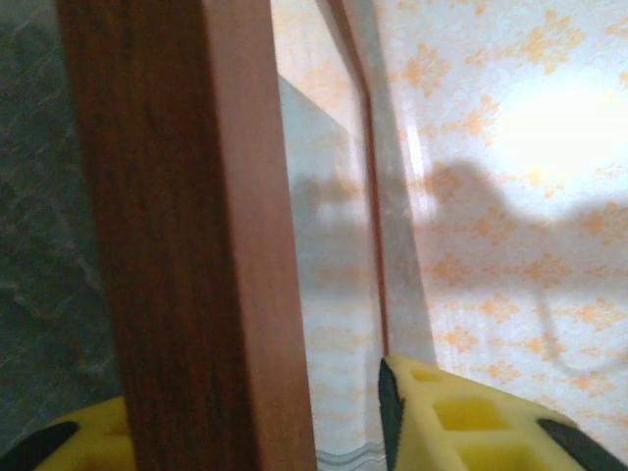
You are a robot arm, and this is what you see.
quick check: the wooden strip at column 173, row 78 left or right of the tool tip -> Left.
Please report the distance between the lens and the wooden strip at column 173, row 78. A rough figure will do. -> About 46 millimeters.
